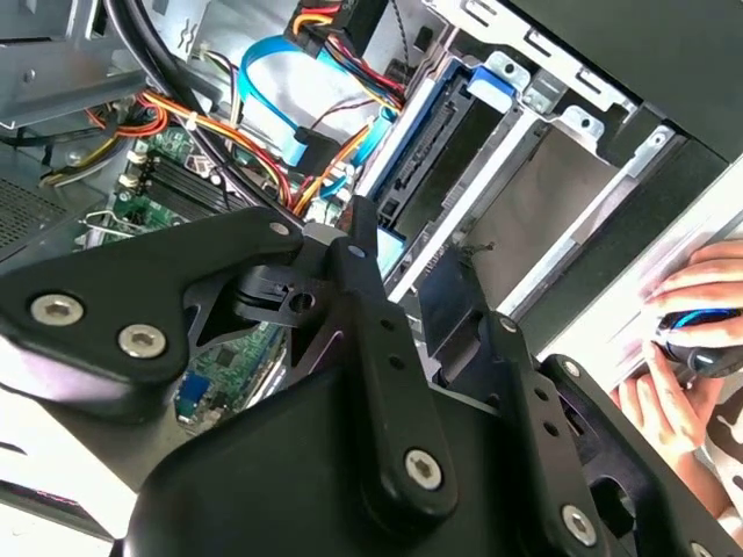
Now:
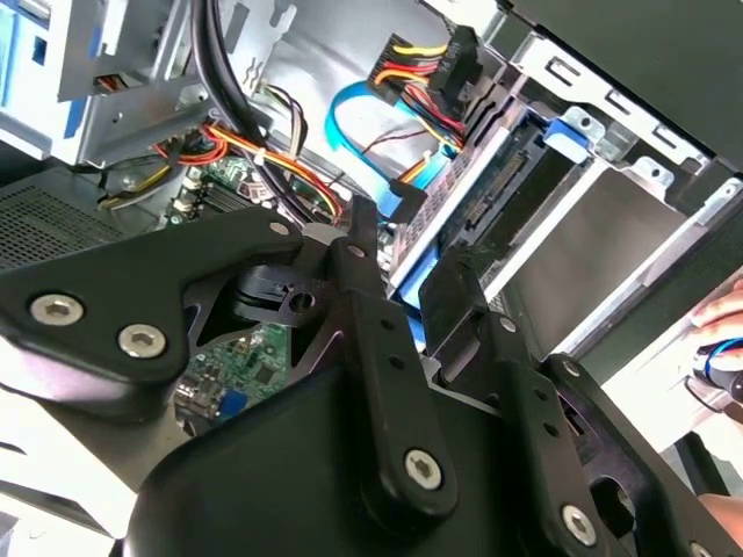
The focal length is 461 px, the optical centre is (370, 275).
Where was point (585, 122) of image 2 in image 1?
[509, 68]
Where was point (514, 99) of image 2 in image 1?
[446, 52]
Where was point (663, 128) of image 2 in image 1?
[586, 71]
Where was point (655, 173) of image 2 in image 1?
[585, 123]
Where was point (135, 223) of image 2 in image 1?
[81, 201]
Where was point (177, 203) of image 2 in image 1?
[122, 178]
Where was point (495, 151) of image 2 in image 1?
[424, 106]
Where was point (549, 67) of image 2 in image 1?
[465, 6]
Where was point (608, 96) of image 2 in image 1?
[528, 37]
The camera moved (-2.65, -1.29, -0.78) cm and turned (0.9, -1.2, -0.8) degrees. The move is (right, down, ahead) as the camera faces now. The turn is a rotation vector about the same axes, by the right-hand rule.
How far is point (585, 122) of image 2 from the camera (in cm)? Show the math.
Match in image 1: (509, 68)
Lens distortion: small
Corrected for the turn = (509, 68) rotated by (-0.9, 1.2, 0.8) degrees = (521, 77)
Disparity in x = 521 - 585 = -64 px
Pixels from centre = 521 - 370 = 151 px
Depth = (focal length * move right - pixels from centre * move ahead) / disparity = (461 * (-2.65) - 151 * (-0.78)) / (-64) = (-1221.65 - (-117.78)) / (-64) = -1103.87 / (-64) = 17.2 cm
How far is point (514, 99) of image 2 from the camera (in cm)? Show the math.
Match in image 1: (446, 52)
Lens distortion: small
Corrected for the turn = (446, 52) rotated by (-0.9, 1.2, 0.8) degrees = (458, 61)
Disparity in x = 458 - 514 = -56 px
Pixels from centre = 458 - 370 = 88 px
Depth = (focal length * move right - pixels from centre * move ahead) / disparity = (461 * (-2.65) - 88 * (-0.78)) / (-56) = (-1221.65 - (-68.64)) / (-56) = -1153.01 / (-56) = 20.6 cm
